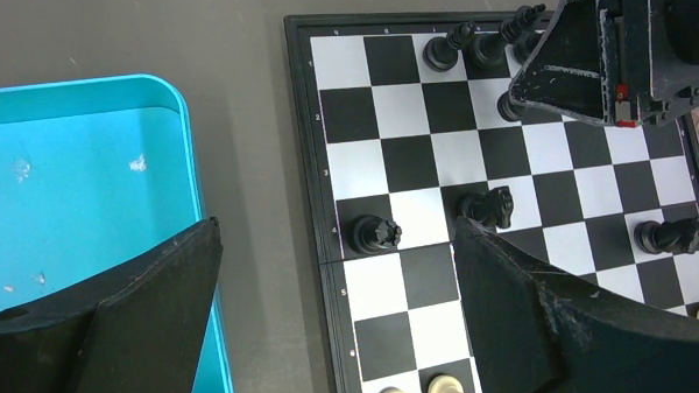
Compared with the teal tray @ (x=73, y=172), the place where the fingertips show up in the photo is lower.
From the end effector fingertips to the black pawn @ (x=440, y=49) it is 19.4 cm.
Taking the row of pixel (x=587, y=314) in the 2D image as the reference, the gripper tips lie above it.
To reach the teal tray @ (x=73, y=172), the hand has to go left.
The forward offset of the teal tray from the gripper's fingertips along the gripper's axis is 8.7 cm.
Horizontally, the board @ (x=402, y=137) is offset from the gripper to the right.
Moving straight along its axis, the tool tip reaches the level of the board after 12.7 cm.
